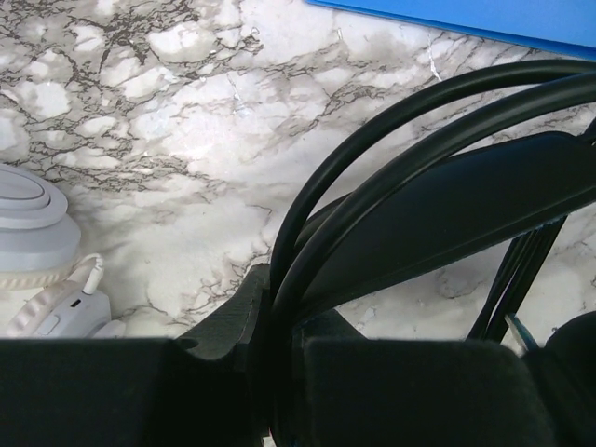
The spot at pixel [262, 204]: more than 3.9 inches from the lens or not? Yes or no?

Yes

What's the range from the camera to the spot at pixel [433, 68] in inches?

That's 9.2 inches.

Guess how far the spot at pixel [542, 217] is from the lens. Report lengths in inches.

I'd say 3.2 inches.

